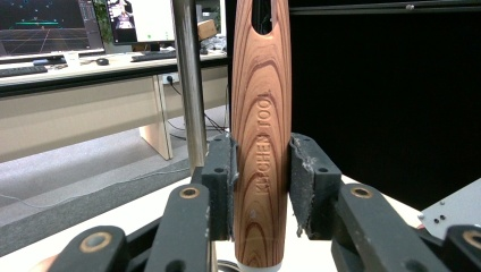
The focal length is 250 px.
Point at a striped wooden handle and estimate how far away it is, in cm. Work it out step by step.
Pixel: (261, 141)
Edge pixels: (231, 135), (289, 135)
Size in pixels = 289 - 231 = 58 px
Actual size ~ 2.4 cm
Distance from the camera = focal length * actual size / size in pixels = 250 * 2.4 / 58 = 10.3 cm
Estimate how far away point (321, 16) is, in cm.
126.7
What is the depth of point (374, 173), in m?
1.209
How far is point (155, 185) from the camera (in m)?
1.846
